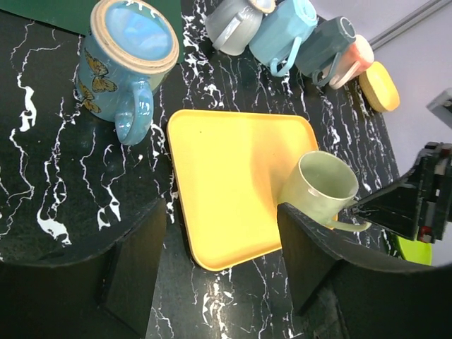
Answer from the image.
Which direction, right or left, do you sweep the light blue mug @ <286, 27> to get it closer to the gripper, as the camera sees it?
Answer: left
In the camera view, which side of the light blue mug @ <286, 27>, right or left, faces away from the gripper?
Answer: right
